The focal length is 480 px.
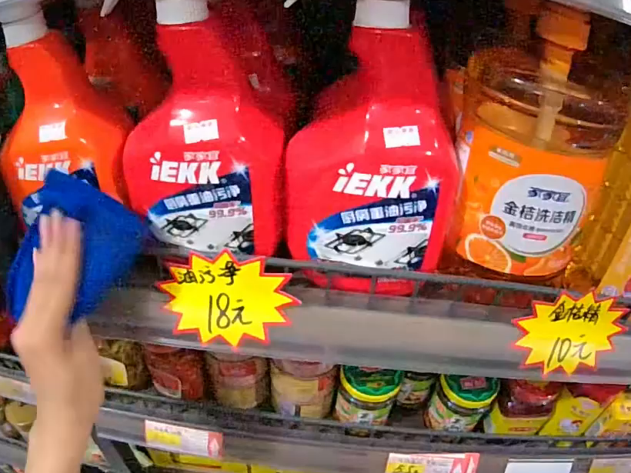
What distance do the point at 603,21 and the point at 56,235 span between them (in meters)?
0.422

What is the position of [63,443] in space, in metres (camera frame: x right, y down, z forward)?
(-0.175, 0.144, 0.275)

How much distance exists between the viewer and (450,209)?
0.325m

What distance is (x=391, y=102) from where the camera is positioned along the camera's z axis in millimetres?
282

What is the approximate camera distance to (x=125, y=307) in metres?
0.357

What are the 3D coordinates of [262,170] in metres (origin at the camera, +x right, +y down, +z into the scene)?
(-0.035, -0.045, 0.316)

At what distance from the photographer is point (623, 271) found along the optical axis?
31.8 centimetres

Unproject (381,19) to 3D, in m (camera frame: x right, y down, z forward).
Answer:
(0.042, -0.129, 0.260)

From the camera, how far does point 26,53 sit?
27.4 cm

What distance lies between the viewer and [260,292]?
1.147ft

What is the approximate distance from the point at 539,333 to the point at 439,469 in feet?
0.773

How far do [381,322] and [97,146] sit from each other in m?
0.252

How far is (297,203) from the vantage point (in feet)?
1.070

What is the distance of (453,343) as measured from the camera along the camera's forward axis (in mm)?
370

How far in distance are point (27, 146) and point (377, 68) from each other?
25.1 cm

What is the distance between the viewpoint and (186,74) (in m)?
0.282
